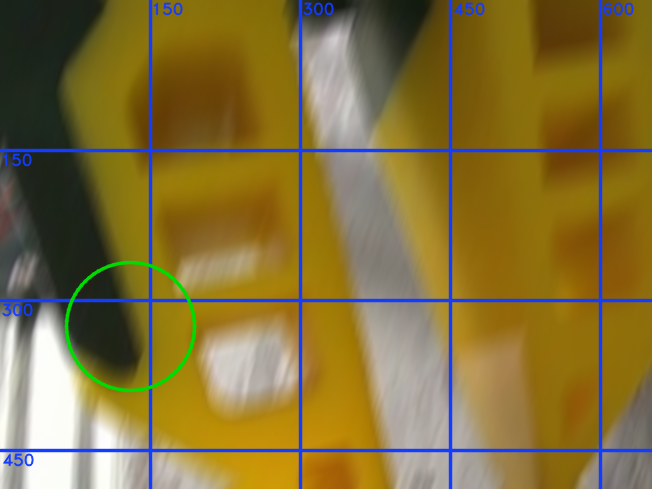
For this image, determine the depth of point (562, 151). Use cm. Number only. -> 9.0
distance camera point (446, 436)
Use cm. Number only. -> 42.7
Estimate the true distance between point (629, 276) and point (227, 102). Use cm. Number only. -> 4.6
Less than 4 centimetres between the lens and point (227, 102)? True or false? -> false
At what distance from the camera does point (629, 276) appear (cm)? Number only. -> 8.8
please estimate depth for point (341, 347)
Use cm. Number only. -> 8.0
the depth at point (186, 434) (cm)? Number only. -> 7.9
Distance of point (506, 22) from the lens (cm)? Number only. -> 7.9
